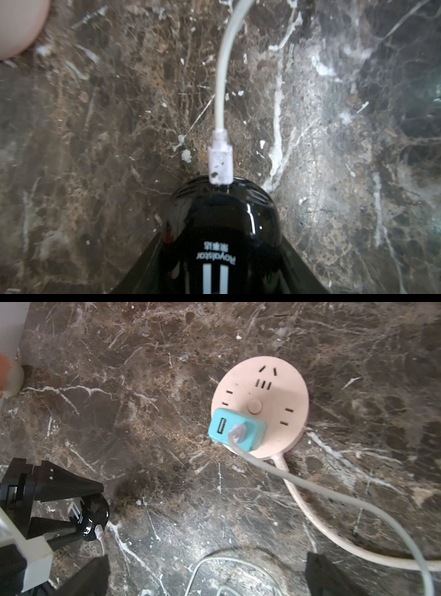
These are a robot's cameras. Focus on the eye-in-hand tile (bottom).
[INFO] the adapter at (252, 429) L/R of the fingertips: right
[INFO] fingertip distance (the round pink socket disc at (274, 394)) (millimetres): 165
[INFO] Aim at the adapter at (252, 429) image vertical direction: up
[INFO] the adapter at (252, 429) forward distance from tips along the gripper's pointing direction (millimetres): 89
